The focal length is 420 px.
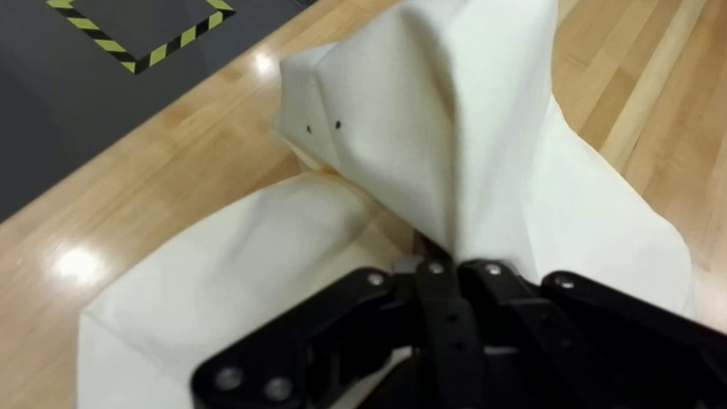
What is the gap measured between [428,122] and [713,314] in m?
0.368

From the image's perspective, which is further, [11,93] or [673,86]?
[11,93]

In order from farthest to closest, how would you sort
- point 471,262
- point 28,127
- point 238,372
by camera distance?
point 28,127 > point 471,262 > point 238,372

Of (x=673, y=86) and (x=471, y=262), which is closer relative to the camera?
(x=471, y=262)

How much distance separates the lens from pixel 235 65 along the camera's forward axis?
1.227 feet

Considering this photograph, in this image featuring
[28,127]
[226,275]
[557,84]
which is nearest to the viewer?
[226,275]

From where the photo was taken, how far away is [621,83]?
0.467 meters

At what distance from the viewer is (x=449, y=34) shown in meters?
0.134

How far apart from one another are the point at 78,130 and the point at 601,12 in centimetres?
145.8

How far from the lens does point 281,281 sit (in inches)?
7.71

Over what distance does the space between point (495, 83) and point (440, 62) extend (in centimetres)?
2.0

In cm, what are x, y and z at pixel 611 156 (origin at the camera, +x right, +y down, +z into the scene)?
(24.5, -4.7, 41.7)

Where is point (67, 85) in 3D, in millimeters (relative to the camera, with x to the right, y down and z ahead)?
(-983, -398, 1416)

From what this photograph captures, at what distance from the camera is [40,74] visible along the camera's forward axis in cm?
141.6

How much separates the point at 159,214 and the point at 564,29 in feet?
1.563

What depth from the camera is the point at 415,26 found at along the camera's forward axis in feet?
0.460

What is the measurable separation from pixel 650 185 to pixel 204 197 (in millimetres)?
407

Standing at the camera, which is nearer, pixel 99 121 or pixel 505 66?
pixel 505 66

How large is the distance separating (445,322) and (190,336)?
5.28 inches

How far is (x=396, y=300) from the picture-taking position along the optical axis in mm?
119

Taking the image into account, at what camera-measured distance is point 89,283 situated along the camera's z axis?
279 millimetres

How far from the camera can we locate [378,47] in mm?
149

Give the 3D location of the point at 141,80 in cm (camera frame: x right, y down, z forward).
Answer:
(-76.9, -43.3, 147.5)
